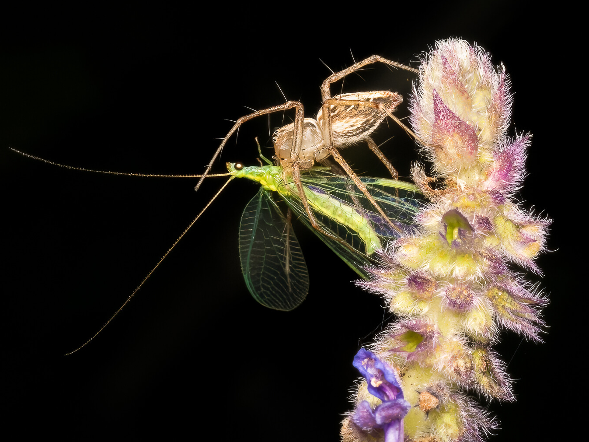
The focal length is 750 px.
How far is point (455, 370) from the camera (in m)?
0.029
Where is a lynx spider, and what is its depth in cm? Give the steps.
Pixel: (329, 130)
Endpoints: (195, 189), (417, 71)
Size in pixels = sqrt((417 - 195)^2 + (189 - 71)^2) = 251 px
Real size: about 1.5 cm
Depth = focal length * real size / size in pixels = 750 * 1.5 / 251 = 4.5 cm
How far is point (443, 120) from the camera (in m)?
0.030
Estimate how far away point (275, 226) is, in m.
0.055
